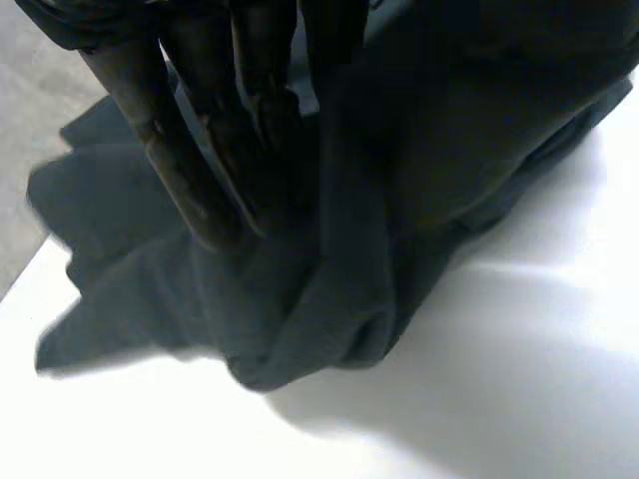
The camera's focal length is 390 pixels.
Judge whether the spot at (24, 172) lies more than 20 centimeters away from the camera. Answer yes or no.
yes
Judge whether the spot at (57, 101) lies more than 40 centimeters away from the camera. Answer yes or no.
yes
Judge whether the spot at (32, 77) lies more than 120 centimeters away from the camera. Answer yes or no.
no
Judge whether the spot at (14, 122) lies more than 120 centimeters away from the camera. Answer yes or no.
no
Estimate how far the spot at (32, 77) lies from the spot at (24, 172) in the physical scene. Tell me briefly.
Roughly 13.4 centimeters in a straight line.
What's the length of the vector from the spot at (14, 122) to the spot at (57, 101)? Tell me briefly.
6.4 centimeters or so.
